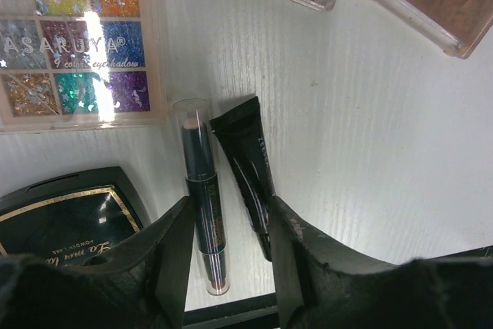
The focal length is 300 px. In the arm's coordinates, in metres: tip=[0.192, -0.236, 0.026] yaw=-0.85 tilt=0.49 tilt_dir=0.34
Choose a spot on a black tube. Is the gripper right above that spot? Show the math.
Black tube: at (237, 127)
Where the gripper would land: (225, 186)
Error right in the picture ≈ 0.004 m
Error up in the picture ≈ 0.038 m
Picture right, in the arm's axes = (cos(yaw), sin(yaw)) = (cos(-0.85), sin(-0.85)) = (0.660, -0.751)
Picture up, in the arm's axes = (-sin(yaw), cos(yaw)) = (0.751, 0.660)
Move = error right × picture right + error up × picture up = 0.004 × (0.660, -0.751) + 0.038 × (0.751, 0.660) = (0.031, 0.022) m
New position = tip + move = (0.192, -0.236) + (0.031, 0.022) = (0.223, -0.214) m
Distance to move = √(0.031² + 0.022²) = 0.038 m
Lined up (within 0.02 m)? 0.038 ≥ 0.02, so no
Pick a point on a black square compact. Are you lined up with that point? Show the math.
Black square compact: at (61, 219)
Where the gripper would land: (225, 186)
Error right in the picture ≈ -0.080 m
Error up in the picture ≈ 0.000 m
Picture right, in the arm's axes = (cos(yaw), sin(yaw)) = (cos(-0.85), sin(-0.85)) = (0.660, -0.751)
Picture up, in the arm's axes = (-sin(yaw), cos(yaw)) = (0.751, 0.660)
Move = error right × picture right + error up × picture up = -0.080 × (0.660, -0.751) + 0.000 × (0.751, 0.660) = (-0.053, 0.060) m
New position = tip + move = (0.192, -0.236) + (-0.053, 0.060) = (0.139, -0.176) m
Distance to move = √((-0.053)² + 0.060²) = 0.080 m
Lined up (within 0.02 m)? 0.080 ≥ 0.02, so no
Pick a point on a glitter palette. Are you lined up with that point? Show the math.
Glitter palette: at (69, 56)
Where the gripper would land: (225, 186)
Error right in the picture ≈ -0.064 m
Error up in the picture ≈ 0.070 m
Picture right, in the arm's axes = (cos(yaw), sin(yaw)) = (cos(-0.85), sin(-0.85)) = (0.660, -0.751)
Picture up, in the arm's axes = (-sin(yaw), cos(yaw)) = (0.751, 0.660)
Move = error right × picture right + error up × picture up = -0.064 × (0.660, -0.751) + 0.070 × (0.751, 0.660) = (0.010, 0.094) m
New position = tip + move = (0.192, -0.236) + (0.010, 0.094) = (0.202, -0.142) m
Distance to move = √(0.010² + 0.094²) = 0.095 m
Lined up (within 0.02 m)? 0.095 ≥ 0.02, so no
